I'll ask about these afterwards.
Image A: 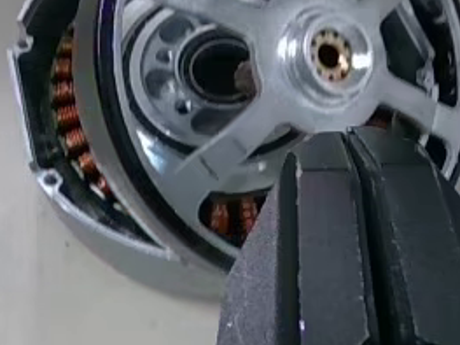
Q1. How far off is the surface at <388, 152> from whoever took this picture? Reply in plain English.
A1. Somewhere near 0.083 m.

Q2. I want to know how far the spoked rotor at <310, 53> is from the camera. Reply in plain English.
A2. Roughly 0.121 m.

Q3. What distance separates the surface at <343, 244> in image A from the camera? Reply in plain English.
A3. 0.071 m from the camera.

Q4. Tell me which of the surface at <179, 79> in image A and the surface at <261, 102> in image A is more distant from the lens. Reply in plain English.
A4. The surface at <179, 79> in image A lies farther out.

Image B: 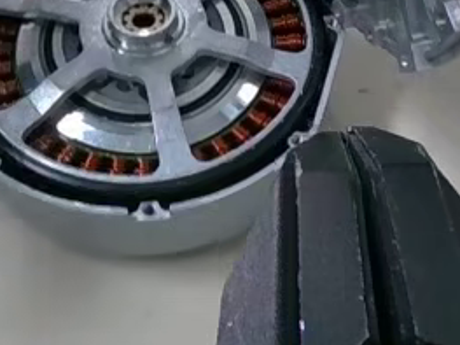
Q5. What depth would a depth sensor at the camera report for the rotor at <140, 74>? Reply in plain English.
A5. The depth is 0.154 m.

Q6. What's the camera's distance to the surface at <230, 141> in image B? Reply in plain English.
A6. Roughly 0.155 m from the viewpoint.

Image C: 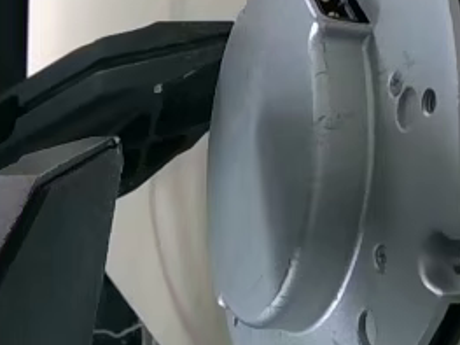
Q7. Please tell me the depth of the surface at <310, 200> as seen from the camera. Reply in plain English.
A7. Maybe 0.094 m.

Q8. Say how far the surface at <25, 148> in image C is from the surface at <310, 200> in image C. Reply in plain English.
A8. About 0.081 m, straight-line.

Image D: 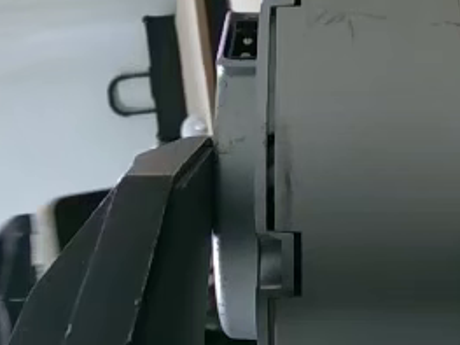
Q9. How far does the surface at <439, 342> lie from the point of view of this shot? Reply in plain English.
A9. The surface at <439, 342> sits about 0.089 m away.

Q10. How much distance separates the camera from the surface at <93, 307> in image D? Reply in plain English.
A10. Roughly 0.067 m.

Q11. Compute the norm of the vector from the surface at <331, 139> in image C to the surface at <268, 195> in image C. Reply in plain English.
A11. Straight line: 0.019 m.

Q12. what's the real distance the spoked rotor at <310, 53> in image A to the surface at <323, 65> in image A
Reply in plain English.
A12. Roughly 0.004 m.

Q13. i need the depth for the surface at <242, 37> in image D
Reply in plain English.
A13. Approximately 0.105 m.

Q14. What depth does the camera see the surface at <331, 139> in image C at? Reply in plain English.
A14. Looks like 0.093 m.

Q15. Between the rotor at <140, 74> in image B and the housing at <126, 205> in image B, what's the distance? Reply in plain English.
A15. Around 0.030 m.

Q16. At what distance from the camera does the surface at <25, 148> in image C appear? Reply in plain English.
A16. Maybe 0.152 m.

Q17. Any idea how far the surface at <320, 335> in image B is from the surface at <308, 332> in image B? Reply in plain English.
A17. About 0.001 m.

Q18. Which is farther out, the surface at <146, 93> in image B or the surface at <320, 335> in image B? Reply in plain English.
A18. The surface at <146, 93> in image B.

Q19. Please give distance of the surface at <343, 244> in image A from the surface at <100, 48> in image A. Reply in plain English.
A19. Around 0.065 m.

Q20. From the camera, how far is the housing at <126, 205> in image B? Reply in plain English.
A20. The housing at <126, 205> in image B sits about 0.144 m away.

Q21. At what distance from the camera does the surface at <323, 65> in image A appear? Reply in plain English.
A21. Its depth is about 0.124 m.

